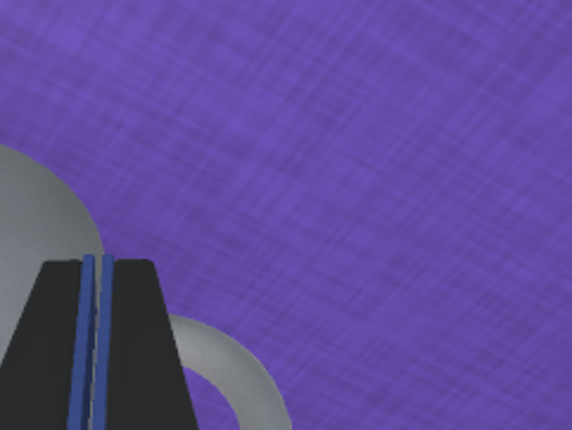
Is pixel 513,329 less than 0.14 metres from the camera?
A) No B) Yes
A
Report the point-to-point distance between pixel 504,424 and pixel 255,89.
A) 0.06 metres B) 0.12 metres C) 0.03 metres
B
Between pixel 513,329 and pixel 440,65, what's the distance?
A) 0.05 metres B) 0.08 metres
B
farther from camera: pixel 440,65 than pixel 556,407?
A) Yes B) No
B
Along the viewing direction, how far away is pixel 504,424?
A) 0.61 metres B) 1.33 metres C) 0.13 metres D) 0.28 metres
D
